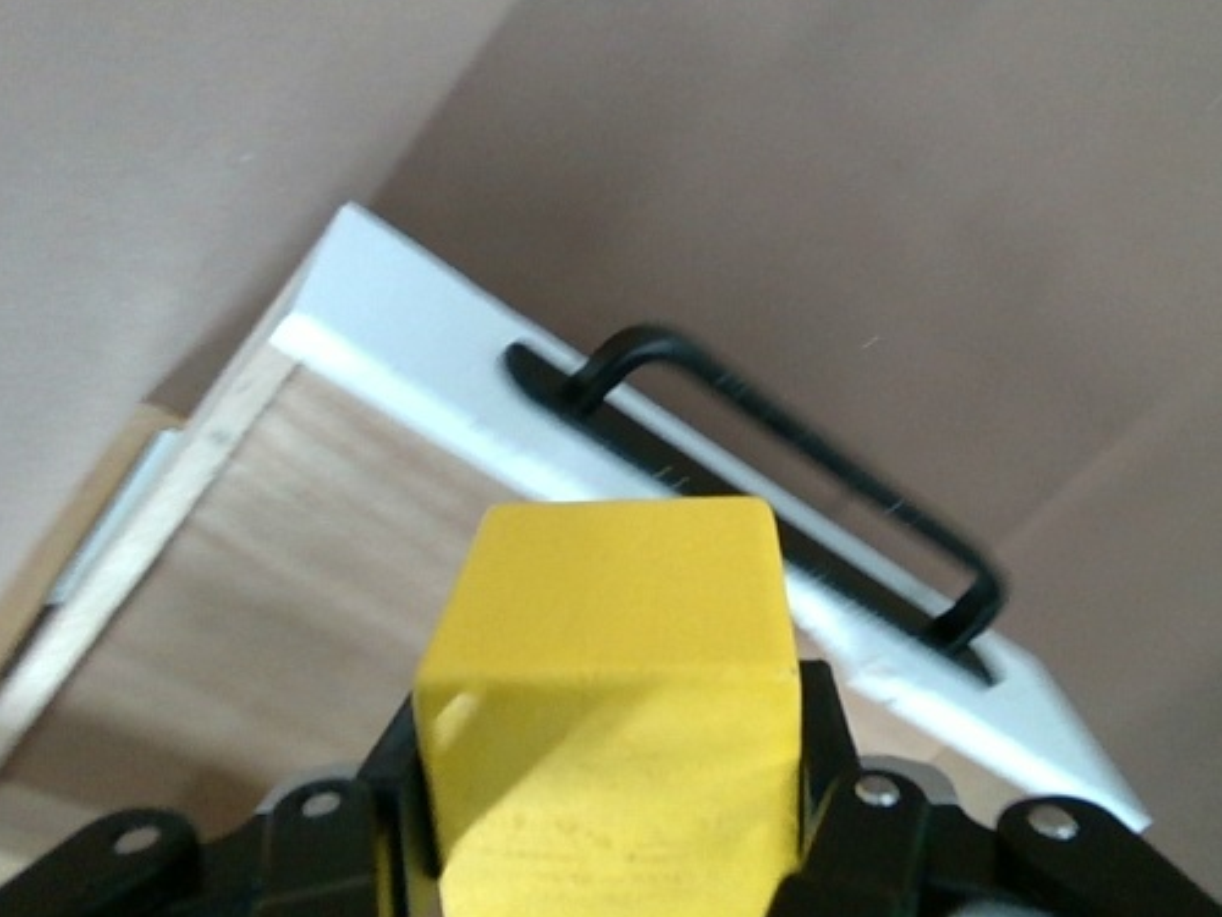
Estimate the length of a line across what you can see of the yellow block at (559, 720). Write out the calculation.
Physical span: about 4.8 cm
Edge pixels: (419, 720), (797, 720)
Span in pixels = 797 - 419 = 378 px
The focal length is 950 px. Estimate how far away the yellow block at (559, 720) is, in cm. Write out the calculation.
Depth = focal length * physical span / span in pixels = 950 * 4.8 / 378 = 12.1 cm
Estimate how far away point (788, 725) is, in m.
0.119
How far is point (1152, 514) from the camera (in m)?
0.508
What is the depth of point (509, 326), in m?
0.274
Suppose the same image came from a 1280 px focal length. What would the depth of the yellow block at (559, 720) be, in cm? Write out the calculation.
Depth = focal length * physical span / span in pixels = 1280 * 4.8 / 378 = 16.3 cm
